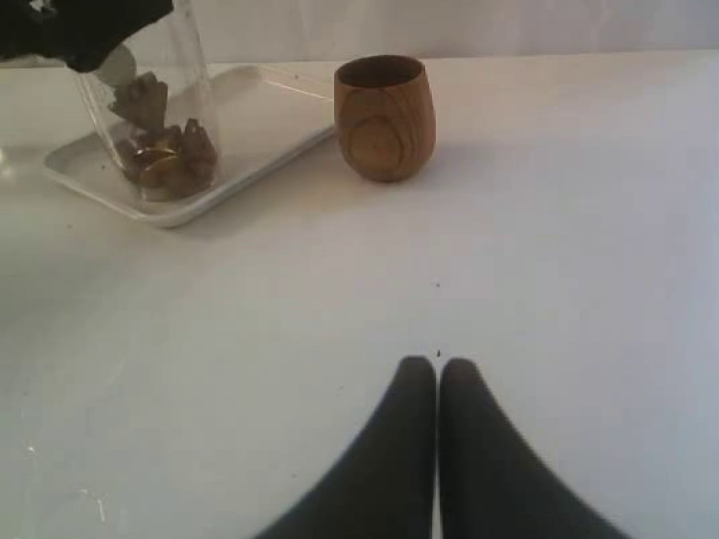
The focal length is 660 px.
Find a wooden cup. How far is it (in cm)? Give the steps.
Position in the image: (385, 117)
Endpoints: (384, 55), (384, 183)
Size in the image = 183 - 55 = 128 px
Actual size ≈ 9.1 cm
Depth = focal length · actual size / size in the image = 660 · 9.1 / 128 = 46.9 cm
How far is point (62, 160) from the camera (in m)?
0.537
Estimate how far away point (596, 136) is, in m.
0.523
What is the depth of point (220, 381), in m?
0.330
